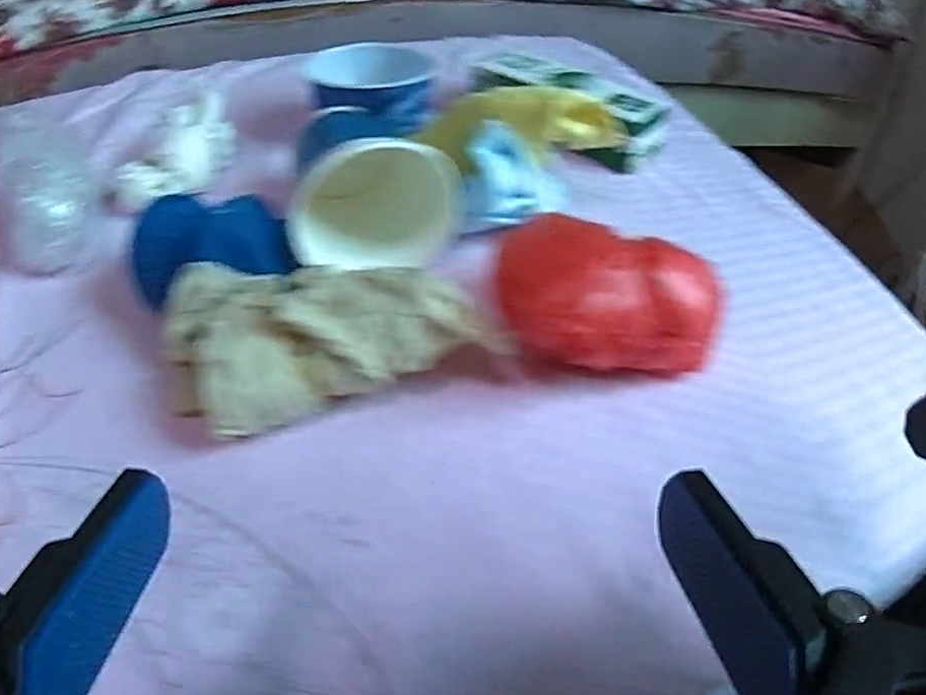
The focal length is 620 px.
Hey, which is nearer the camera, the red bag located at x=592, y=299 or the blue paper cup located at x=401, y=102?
The red bag
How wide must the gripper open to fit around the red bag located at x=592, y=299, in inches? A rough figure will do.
2 in
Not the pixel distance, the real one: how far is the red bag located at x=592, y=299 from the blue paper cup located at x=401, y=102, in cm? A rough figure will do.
20 cm
